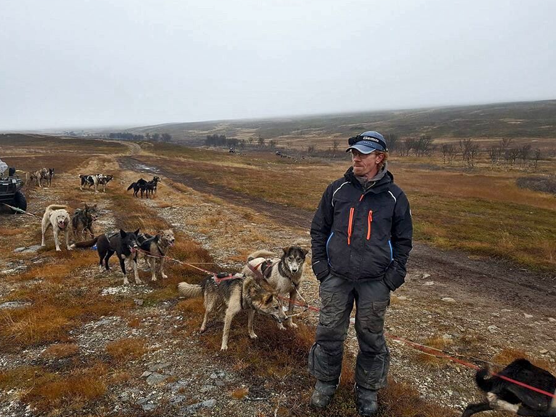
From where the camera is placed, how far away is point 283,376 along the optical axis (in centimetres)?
503

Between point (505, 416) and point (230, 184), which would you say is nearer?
point (505, 416)

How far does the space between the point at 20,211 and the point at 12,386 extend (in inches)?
578

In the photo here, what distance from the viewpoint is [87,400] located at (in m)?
4.49

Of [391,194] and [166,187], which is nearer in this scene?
[391,194]

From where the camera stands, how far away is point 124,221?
16498mm

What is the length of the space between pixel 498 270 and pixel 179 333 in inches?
475

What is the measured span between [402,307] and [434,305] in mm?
1053

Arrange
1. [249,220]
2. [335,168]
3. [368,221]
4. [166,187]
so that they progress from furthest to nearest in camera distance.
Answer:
[335,168], [166,187], [249,220], [368,221]

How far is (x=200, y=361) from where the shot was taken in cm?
561

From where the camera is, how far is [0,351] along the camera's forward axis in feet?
18.9

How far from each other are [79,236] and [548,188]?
4845cm

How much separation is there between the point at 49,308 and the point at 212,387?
16.0 ft

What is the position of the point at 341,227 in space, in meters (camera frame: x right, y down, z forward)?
(0.78, 0.24, 3.77)

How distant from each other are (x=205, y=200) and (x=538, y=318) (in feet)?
70.2

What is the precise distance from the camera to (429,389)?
525cm

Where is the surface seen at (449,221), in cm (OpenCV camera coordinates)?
(1131, 86, 2048)

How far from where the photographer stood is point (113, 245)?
919 cm

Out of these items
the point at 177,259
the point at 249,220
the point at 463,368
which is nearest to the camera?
the point at 463,368

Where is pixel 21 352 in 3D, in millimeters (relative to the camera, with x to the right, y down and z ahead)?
(-4916, 2763, 5743)

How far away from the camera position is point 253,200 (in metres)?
27.1

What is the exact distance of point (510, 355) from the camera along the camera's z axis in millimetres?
6403
